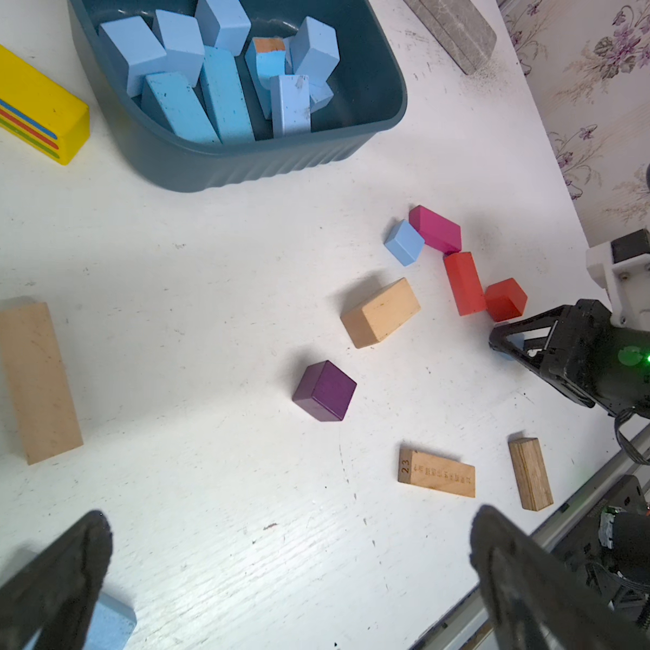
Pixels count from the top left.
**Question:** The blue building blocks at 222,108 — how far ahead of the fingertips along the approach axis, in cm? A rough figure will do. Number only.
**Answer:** 25

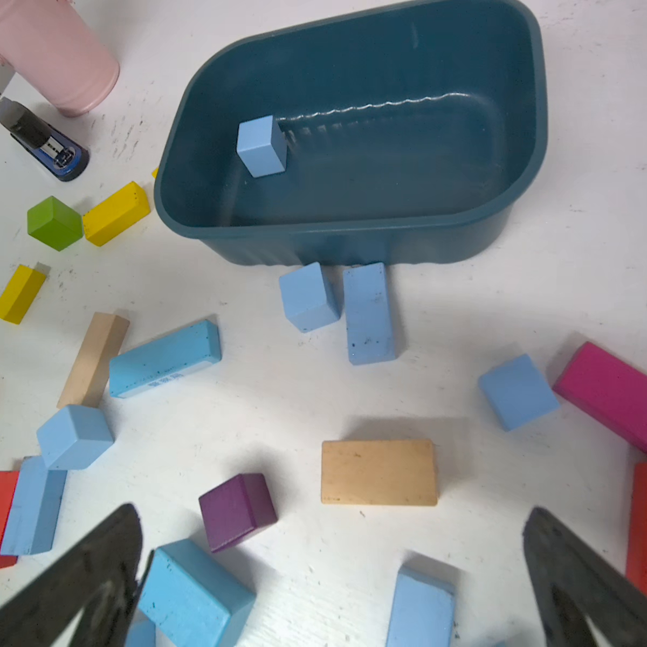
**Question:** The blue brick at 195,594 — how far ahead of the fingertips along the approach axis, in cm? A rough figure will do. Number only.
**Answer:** 5

